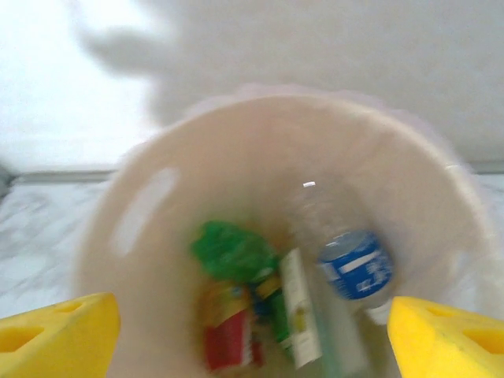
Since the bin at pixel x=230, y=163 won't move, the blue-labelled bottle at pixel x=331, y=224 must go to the left in the image to meet it.
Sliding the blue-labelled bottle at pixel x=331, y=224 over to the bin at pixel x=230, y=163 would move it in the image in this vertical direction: up.
